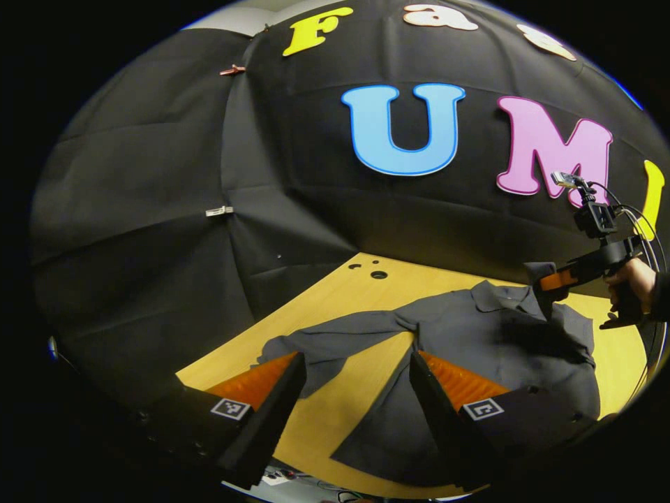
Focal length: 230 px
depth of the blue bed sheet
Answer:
I don't see a blue bed sheet.
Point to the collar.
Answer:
x=496, y=297
